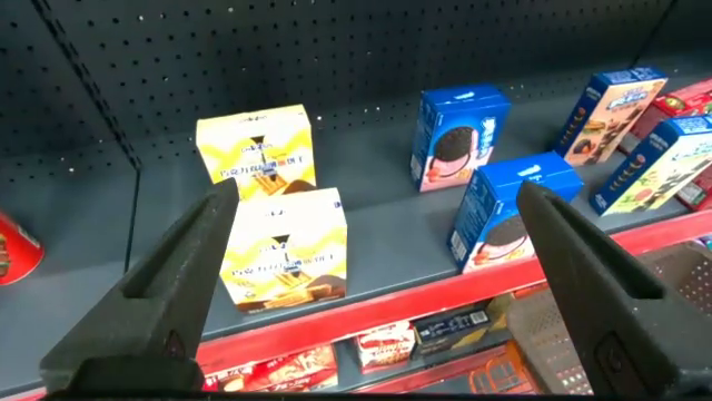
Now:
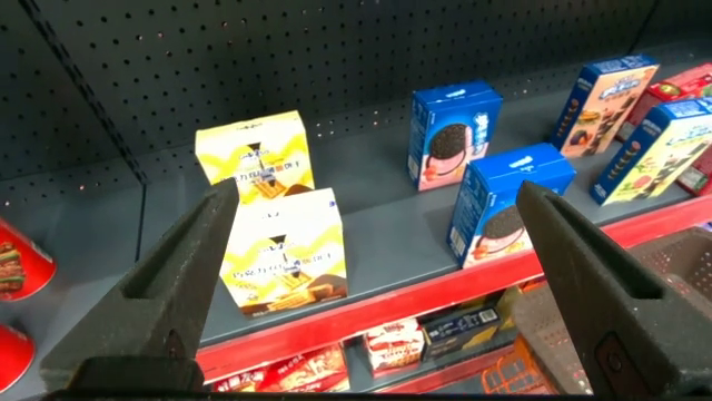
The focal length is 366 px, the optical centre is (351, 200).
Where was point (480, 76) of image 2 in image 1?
[487, 78]
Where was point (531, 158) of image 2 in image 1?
[539, 167]
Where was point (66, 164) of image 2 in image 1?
[57, 145]
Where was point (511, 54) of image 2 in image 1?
[518, 57]
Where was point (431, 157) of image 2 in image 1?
[435, 159]
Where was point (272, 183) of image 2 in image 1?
[273, 177]
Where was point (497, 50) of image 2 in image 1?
[506, 53]
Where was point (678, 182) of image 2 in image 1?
[676, 196]
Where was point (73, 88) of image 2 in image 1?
[68, 67]
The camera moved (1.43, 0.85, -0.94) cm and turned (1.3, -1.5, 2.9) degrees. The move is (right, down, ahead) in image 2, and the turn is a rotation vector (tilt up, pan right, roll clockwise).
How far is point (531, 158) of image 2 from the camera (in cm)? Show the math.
Same point in image 1: (539, 167)
Lens distortion: small
Corrected for the turn = (539, 167) rotated by (-1.3, 1.5, -2.9) degrees = (549, 165)
Shift in x = 549 - 531 = 18 px
Pixels from centre = 549 - 351 = 198 px
Depth = (focal length * move right - pixels from centre * move ahead) / shift = (366 * 1.43 - 198 * (-0.94)) / 18 = (523.38 - (-186.12)) / 18 = 709.5 / 18 = 39.4 cm
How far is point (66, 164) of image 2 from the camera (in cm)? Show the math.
Same point in image 1: (57, 145)
Lens distortion: small
Corrected for the turn = (57, 145) rotated by (-1.3, 1.5, -2.9) degrees = (71, 169)
Shift in x = 71 - 66 = 5 px, too small to triangulate
Depth by eye ~ 53.6 cm
